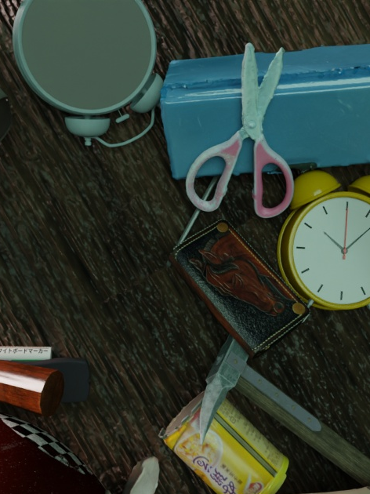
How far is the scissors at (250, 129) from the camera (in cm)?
61.1
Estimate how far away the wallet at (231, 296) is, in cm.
65.0
